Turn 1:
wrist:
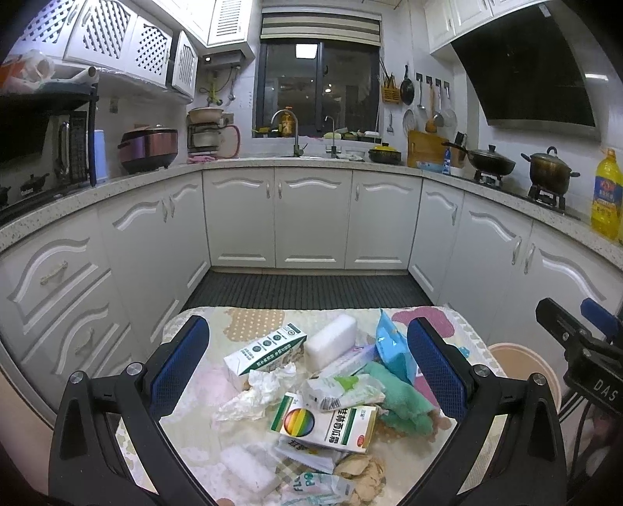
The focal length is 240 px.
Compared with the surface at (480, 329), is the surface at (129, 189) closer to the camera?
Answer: Yes.
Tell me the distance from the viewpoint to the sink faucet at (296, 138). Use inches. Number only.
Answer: 65.8
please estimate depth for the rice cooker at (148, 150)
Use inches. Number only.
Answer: 35.5
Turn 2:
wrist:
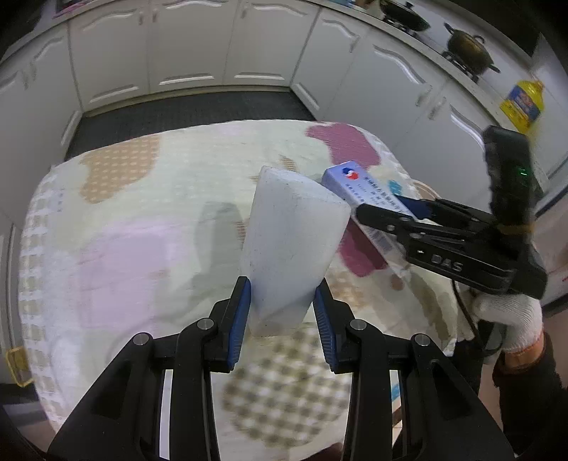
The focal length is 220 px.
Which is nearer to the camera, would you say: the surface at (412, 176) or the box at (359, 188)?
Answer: box at (359, 188)
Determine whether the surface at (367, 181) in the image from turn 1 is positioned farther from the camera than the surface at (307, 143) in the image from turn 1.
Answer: No.
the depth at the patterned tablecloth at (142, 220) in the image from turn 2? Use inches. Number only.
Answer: 7.2
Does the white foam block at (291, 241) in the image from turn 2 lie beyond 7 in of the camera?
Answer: No.
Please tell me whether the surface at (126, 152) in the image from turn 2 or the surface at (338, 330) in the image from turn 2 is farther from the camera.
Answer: surface at (126, 152) in the image from turn 2
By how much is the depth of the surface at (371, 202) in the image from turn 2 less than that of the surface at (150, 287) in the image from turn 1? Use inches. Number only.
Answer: 25.2
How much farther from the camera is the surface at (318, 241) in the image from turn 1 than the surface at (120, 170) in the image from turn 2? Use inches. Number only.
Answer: 52.4
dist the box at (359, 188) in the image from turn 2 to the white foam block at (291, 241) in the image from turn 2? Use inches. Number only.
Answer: 5.4
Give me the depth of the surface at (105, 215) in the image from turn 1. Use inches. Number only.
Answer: 21.3
